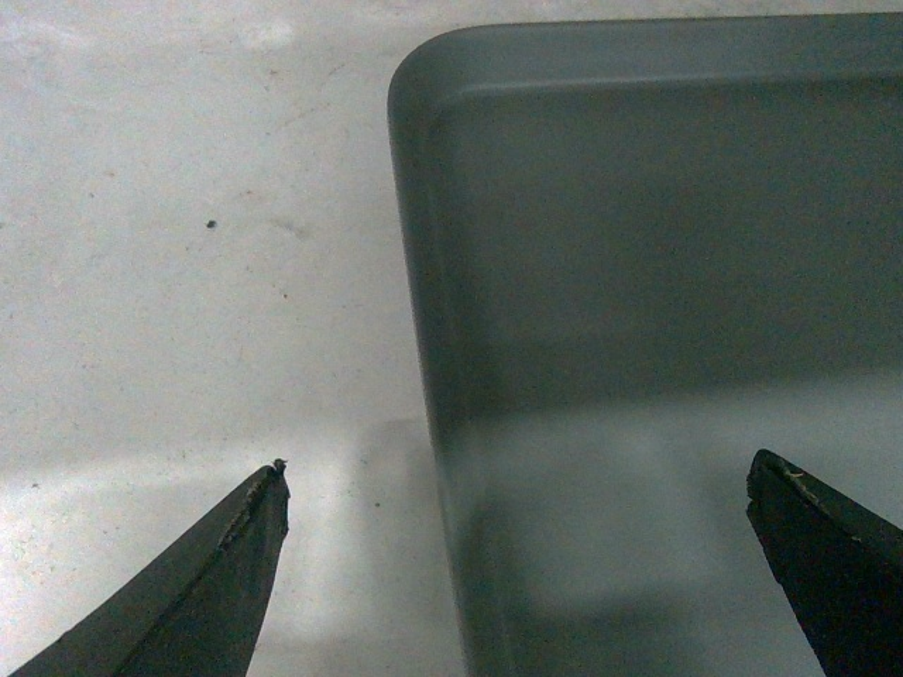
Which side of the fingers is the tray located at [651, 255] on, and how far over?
Right: 4.3 cm.
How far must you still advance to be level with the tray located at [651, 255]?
7.0 cm.
